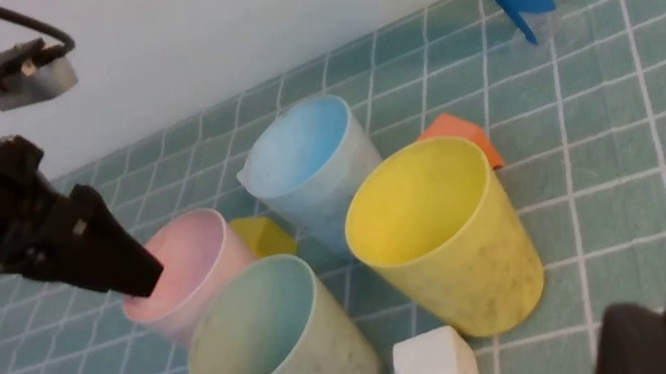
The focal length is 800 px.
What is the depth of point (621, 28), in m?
0.51
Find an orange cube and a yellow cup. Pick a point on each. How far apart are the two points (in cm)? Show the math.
Orange cube: at (448, 124), depth ≈ 49.1 cm
Yellow cup: at (433, 222), depth ≈ 43.2 cm
Offset in the image plane ≈ 5.6 cm
Depth offset = 49.1 − 43.2 = 5.9 cm
Distance = √(offset in the image plane² + depth offset²) = √(5.6² + 5.9²) = 8.1 cm
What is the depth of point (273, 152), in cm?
51.6
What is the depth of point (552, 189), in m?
0.46
